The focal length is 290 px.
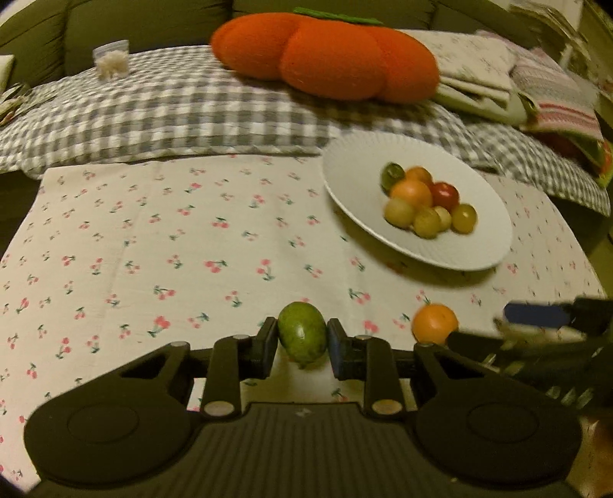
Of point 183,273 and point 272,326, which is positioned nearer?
point 272,326

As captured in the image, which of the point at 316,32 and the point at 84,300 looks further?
the point at 316,32

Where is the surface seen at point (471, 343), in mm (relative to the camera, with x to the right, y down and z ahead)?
(99, 50, 141)

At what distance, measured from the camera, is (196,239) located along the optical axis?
0.235m

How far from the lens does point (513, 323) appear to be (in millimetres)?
182

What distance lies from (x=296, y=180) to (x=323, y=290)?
0.137 m

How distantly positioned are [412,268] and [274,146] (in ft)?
0.665

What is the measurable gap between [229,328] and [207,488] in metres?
0.157

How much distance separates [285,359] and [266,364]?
3.03 inches

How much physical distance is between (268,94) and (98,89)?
0.967 feet

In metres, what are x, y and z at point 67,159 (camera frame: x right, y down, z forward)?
(-0.316, -0.133, 0.269)

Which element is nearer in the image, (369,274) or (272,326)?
(272,326)

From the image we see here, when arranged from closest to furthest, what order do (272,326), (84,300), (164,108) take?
1. (272,326)
2. (84,300)
3. (164,108)

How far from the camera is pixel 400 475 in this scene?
0.128 feet

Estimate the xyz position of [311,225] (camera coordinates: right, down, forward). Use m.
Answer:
(0.008, -0.029, 0.258)

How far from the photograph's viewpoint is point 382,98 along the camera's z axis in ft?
1.089

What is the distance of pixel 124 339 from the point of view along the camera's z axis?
0.560ft

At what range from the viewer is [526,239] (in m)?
0.295

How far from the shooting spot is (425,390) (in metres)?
0.075

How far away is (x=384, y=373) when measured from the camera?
0.077 metres

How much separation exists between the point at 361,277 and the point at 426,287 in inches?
2.33

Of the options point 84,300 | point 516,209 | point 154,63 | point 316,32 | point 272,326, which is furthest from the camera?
point 154,63

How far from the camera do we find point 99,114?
271 mm
